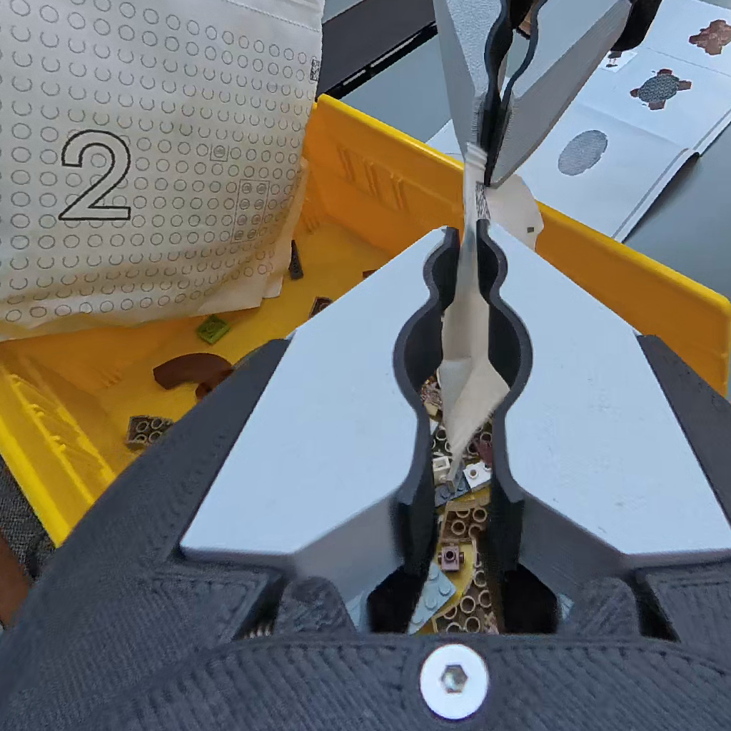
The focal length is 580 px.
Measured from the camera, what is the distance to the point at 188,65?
26.1 centimetres

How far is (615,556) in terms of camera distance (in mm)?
63

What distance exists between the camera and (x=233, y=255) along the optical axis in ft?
1.085

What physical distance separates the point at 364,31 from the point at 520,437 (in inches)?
22.41

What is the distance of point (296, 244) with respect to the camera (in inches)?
15.84

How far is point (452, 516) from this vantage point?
0.912ft

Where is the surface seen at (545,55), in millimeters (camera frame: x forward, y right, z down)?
(144, 51, -87)

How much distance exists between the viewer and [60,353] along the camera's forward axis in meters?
0.348

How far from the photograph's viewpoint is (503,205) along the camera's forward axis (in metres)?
0.168

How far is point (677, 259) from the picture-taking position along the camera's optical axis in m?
0.323

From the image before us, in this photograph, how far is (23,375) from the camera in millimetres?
309

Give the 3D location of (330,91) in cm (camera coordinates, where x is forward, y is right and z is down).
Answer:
(49.5, -2.9, -24.6)

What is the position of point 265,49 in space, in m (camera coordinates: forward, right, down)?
(0.283, -0.049, -0.160)

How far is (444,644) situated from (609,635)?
16 mm
